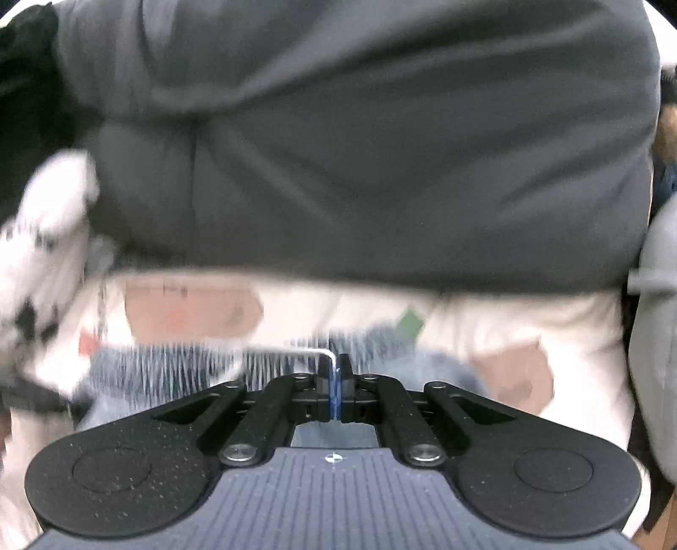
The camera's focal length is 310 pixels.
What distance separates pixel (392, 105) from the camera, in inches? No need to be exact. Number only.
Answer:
8
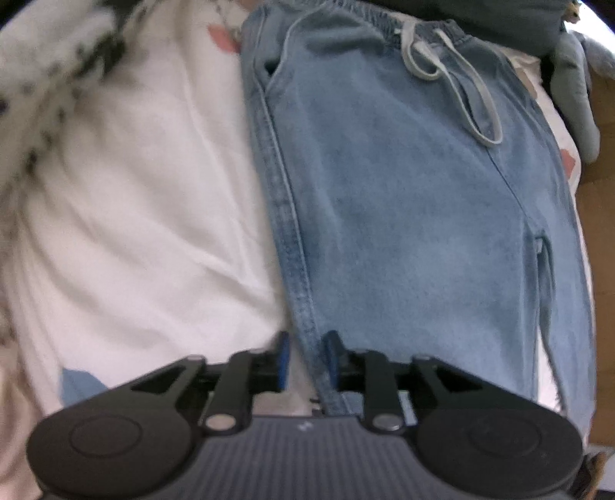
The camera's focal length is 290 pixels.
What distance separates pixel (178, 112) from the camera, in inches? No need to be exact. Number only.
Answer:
6
